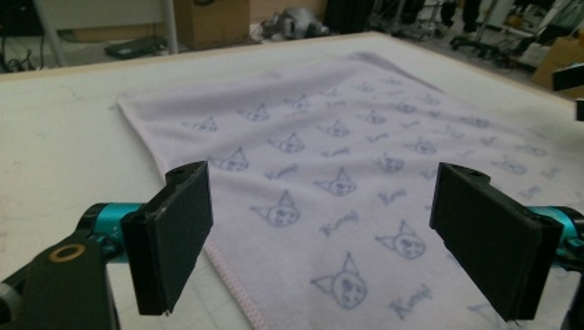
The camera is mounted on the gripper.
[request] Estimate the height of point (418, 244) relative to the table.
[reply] Approximately 0.000 m.
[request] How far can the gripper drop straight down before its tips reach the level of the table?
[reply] Approximately 0.071 m.
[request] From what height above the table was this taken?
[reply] Approximately 0.145 m.
